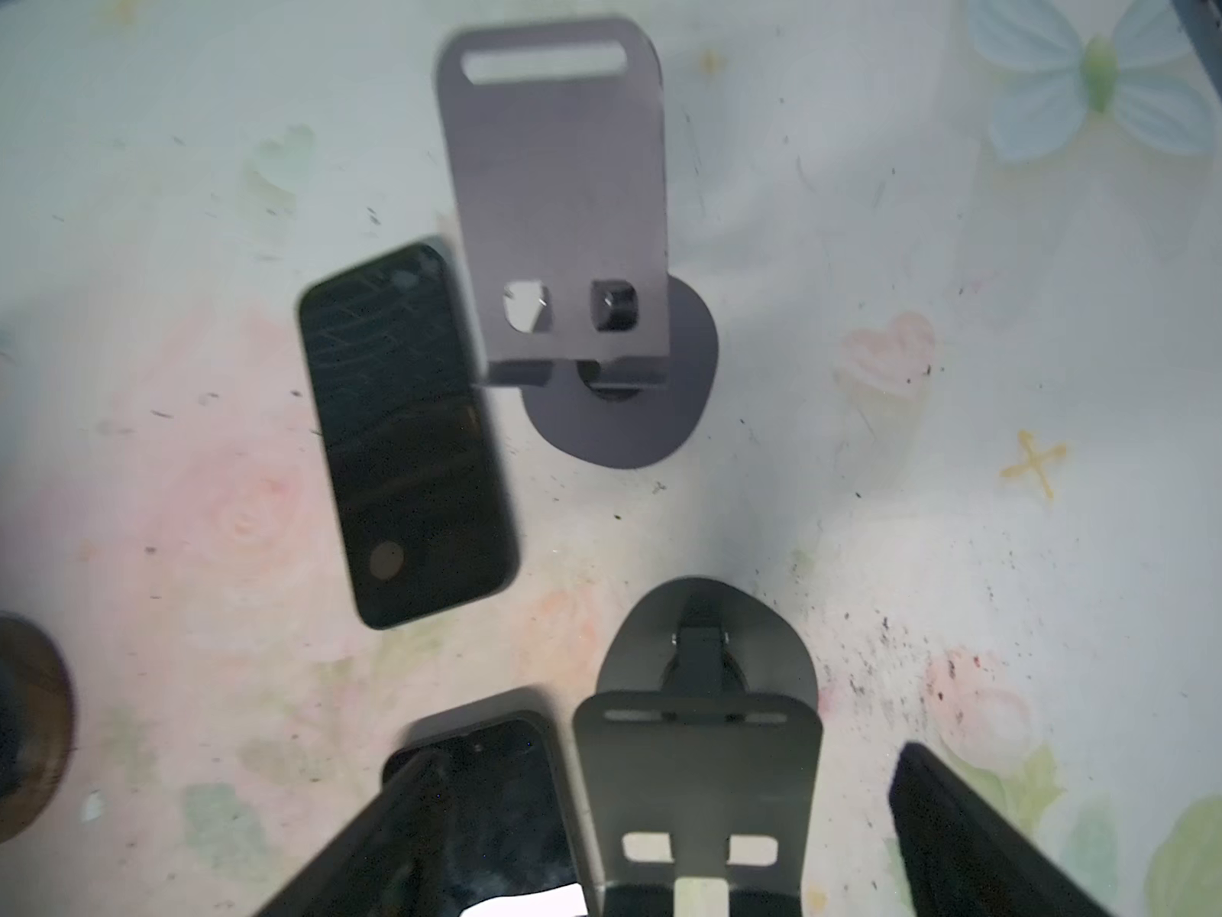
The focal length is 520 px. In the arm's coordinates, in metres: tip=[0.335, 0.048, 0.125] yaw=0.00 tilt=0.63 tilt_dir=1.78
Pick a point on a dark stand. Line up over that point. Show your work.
Dark stand: at (699, 778)
Spot straight below the gripper: (671, 735)
Gap right in the picture ≈ 0.005 m
Gap up in the picture ≈ -0.012 m
Picture right, in the arm's axes = (cos(yaw), sin(yaw)) = (cos(0.00), sin(0.00)) = (1.000, 0.000)
Picture up, in the arm's axes = (-sin(yaw), cos(yaw)) = (0.000, 1.000)
Move = gap right × picture right + gap up × picture up = 0.005 × (1.000, 0.000) + (-0.012) × (0.000, 1.000) = (0.005, -0.012) m
Target = tip + move = (0.335, 0.048) + (0.005, -0.012) = (0.340, 0.036) m
Distance to move = √(0.005² + (-0.012)²) = 0.013 m
Lined up to begin with (within 0.02 m)? 0.013 < 0.02, so yes
